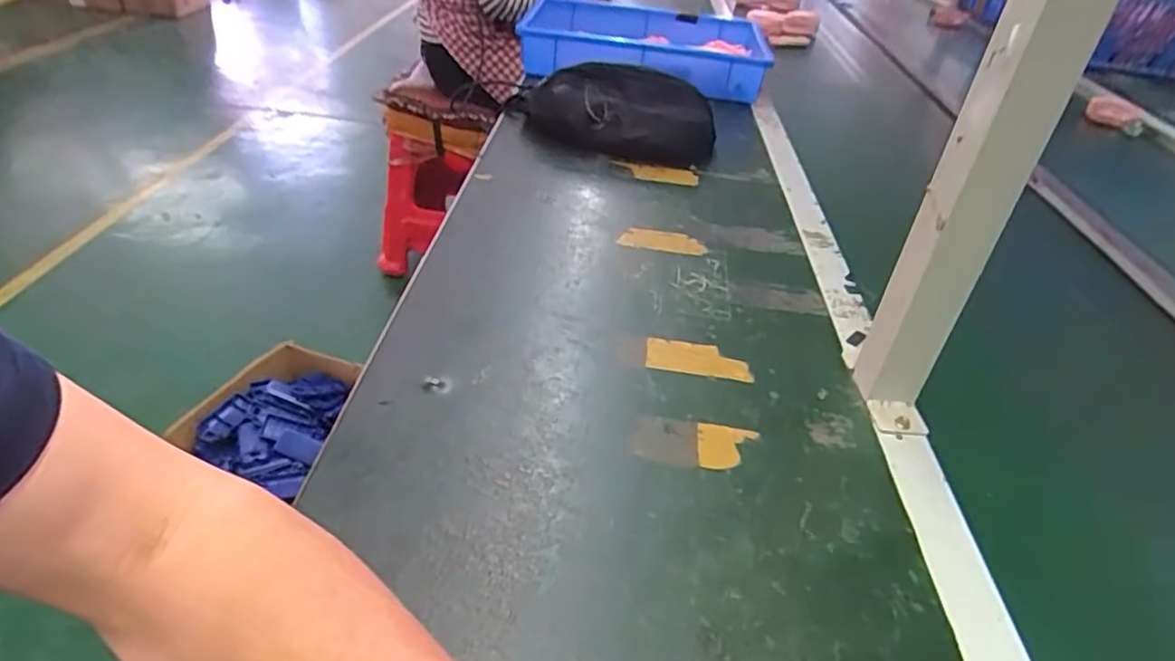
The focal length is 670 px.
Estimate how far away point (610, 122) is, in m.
0.865
